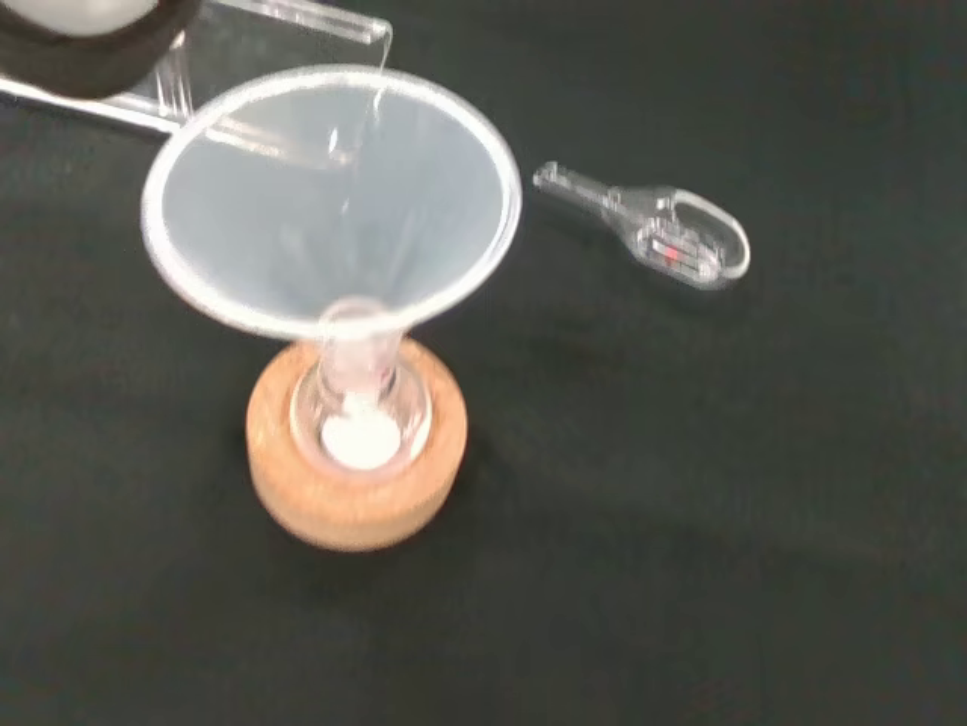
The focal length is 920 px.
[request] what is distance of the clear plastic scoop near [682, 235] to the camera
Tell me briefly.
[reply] Estimated at 433 mm.
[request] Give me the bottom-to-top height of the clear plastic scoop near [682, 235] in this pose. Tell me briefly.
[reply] I'd say 25 mm.
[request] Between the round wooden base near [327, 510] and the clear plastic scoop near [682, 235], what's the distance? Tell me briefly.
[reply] About 217 mm apart.
